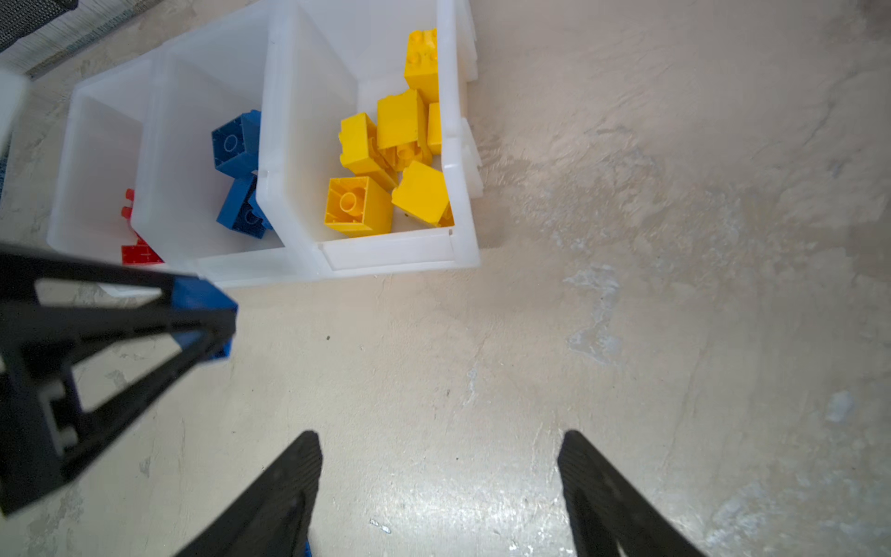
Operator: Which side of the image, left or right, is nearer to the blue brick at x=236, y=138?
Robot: left
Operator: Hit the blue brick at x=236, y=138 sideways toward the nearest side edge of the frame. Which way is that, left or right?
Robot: left
